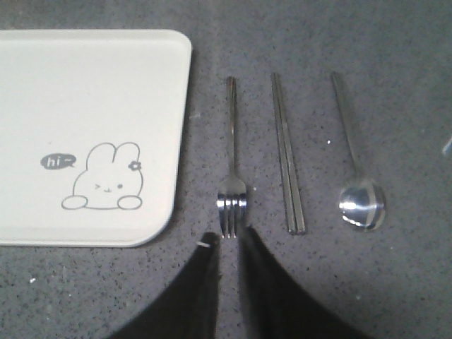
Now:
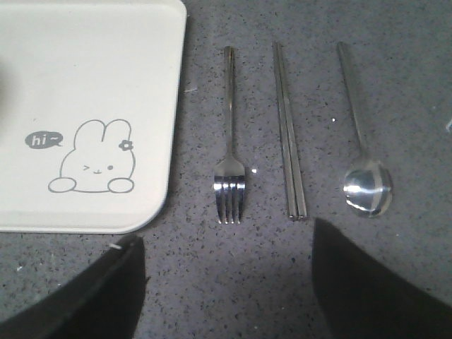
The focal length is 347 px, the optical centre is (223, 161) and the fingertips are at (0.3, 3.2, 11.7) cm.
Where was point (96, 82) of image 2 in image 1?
[107, 109]
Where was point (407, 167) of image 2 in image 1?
[399, 185]
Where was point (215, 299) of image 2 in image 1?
[218, 308]
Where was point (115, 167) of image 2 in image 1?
[124, 186]
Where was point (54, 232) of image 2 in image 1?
[66, 245]
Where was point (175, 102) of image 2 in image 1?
[181, 126]
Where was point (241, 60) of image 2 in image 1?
[242, 88]
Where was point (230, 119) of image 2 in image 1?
[232, 142]
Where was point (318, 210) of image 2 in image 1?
[315, 225]
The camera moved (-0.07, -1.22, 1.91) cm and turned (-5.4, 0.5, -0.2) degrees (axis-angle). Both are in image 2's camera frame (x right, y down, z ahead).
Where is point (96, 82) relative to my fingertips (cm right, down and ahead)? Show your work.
Same point in image 1: (107, 109)
Lens distortion: small
Corrected for the turn = (107, 109) rotated by (5.4, -0.5, 0.2) degrees = (102, 74)
Disparity in y = 74 - 82 = -8 px, too small to triangulate
Depth ≈ 32.9 cm
Right of the camera = (x - centre x) · depth / focal length = (96 - 223) · 32.9 / 347 = -12.0 cm
Down from the camera = (y - centre y) · depth / focal length = (82 - 161) · 32.9 / 347 = -7.5 cm
Offset = (right, down, depth) - fingertips = (-12.0, -7.5, 32.9) - (0.3, 3.2, 11.7) = (-12.3, -10.7, 21.2) cm
Between the fingers? no
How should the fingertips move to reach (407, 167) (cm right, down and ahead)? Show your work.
Same point in image 1: (399, 185)
Lens distortion: small
Corrected for the turn = (399, 185) rotated by (5.4, -0.5, 0.2) degrees = (395, 153)
Disparity in y = 153 - 167 = -14 px
Pixels from centre = 153 - 161 = -8 px
Depth = (focal length · move down - pixels from centre · move ahead) / disparity = (347 · (-1.22) - (-8) · 1.91) / (-14) = (-423.34 - (-15.28)) / (-14) = -408.06 / (-14) = 29.1 cm
Right of the camera ≈ 15.2 cm
Down from the camera ≈ 0.5 cm
Offset = (right, down, depth) - fingertips = (15.2, 0.5, 29.1) - (0.3, 3.2, 11.7) = (14.9, -2.7, 17.4) cm
Between the fingers? no
